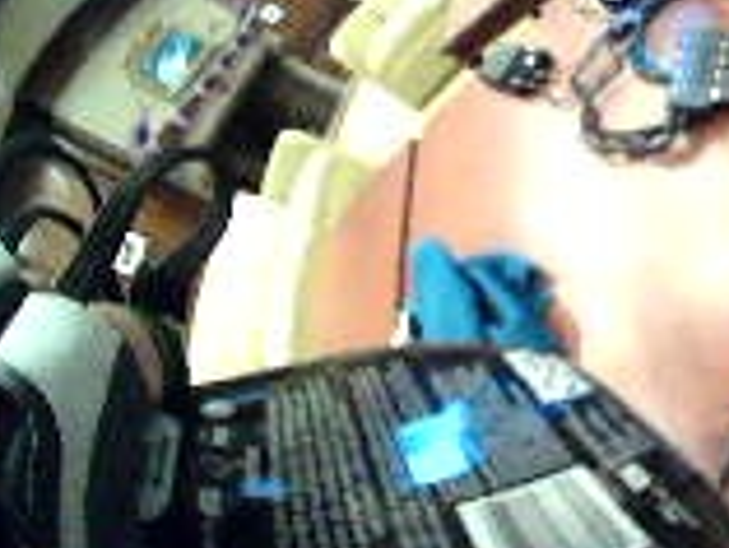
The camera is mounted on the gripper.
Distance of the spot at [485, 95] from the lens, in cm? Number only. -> 49.2
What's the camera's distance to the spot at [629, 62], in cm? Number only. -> 27.4
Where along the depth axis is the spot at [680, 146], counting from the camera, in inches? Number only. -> 8.4
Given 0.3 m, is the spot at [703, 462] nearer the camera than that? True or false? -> true
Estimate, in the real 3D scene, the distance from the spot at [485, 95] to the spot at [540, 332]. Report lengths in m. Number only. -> 0.371
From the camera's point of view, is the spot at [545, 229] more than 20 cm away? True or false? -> true
